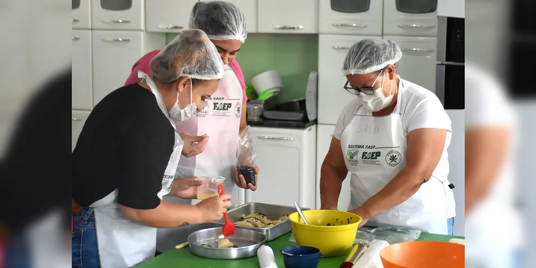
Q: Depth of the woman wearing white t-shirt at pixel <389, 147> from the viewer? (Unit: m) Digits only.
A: 3.03
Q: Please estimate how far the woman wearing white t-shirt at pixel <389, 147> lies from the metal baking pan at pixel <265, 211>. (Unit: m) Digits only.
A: 0.54
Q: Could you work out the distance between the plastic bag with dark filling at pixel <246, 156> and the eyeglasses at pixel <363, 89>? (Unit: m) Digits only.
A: 0.64
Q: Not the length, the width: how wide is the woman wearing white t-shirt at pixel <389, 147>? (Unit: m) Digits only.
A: 0.51
